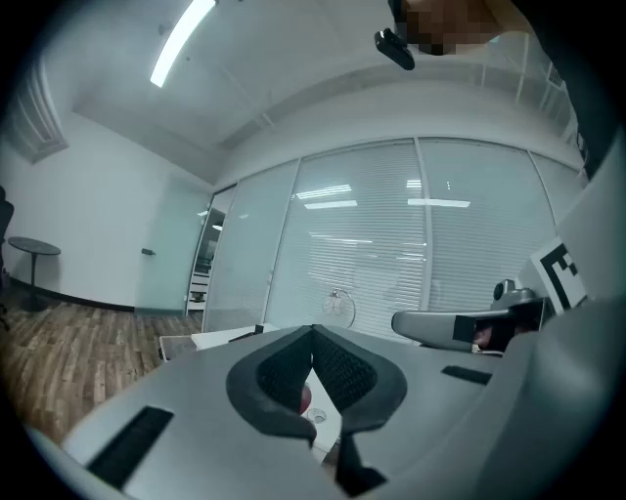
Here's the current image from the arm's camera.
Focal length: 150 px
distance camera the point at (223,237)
~179.5 centimetres
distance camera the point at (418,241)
~77.9 centimetres
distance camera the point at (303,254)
~113.6 centimetres
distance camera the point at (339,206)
~108.3 centimetres
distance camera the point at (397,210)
~87.4 centimetres
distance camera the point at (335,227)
~106.0 centimetres
